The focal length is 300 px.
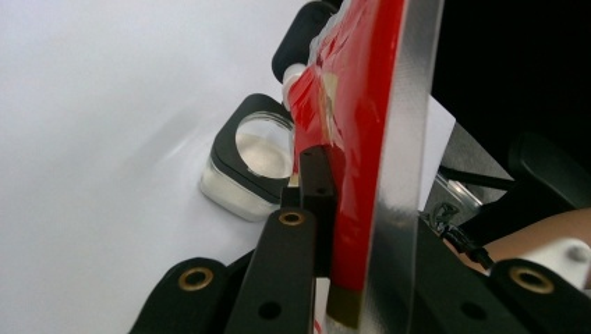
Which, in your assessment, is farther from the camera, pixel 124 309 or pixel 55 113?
pixel 55 113

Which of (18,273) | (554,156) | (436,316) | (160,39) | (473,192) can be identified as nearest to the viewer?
(436,316)

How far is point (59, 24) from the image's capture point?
278 mm

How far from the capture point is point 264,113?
24.0cm

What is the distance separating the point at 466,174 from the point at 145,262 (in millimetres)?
1387

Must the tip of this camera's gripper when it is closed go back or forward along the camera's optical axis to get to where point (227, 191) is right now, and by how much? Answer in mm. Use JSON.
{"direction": "forward", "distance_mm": 129}

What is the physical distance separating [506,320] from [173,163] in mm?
270

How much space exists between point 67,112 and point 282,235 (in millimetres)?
272

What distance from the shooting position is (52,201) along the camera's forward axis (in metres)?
0.227

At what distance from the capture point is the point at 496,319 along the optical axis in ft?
0.163

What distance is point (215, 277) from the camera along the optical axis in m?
0.060

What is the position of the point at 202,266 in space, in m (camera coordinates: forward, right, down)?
(0.063, -0.019, 0.021)

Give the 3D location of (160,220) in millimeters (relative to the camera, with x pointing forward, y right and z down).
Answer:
(253, -113, 45)

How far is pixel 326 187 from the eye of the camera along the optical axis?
8.8 centimetres

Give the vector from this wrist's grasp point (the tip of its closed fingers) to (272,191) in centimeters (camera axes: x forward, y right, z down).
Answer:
(10.3, -2.6, 1.5)

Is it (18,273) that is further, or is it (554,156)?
(554,156)

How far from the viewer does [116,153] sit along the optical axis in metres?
0.258

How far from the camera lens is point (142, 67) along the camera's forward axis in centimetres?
29.7

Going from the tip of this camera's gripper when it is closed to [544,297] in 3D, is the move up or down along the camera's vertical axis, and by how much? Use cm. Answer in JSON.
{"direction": "down", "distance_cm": 2.2}

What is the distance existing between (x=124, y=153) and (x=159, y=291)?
241mm

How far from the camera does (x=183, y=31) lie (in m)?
0.333

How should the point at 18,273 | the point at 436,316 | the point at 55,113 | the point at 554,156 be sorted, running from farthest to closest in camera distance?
1. the point at 554,156
2. the point at 55,113
3. the point at 18,273
4. the point at 436,316

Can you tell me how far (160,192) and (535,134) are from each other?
457 millimetres

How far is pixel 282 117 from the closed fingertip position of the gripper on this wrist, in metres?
0.143

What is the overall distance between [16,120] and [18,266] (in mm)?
113

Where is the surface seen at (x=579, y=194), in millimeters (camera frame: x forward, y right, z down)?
(363, 343, 33)
